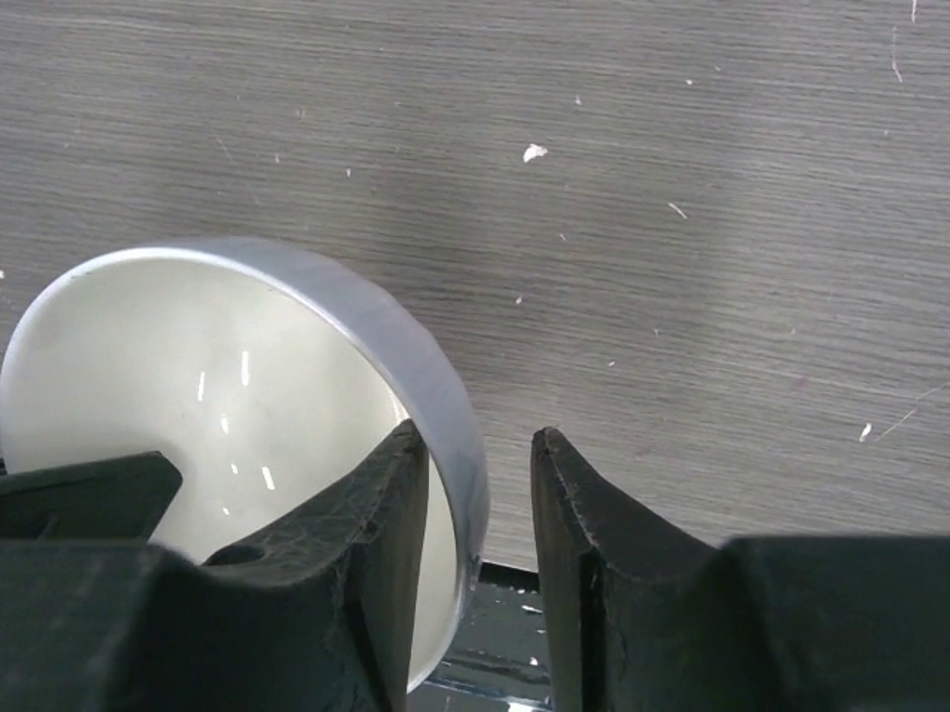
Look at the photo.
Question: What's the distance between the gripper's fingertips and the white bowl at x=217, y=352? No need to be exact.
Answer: About 0.08 metres straight-line.

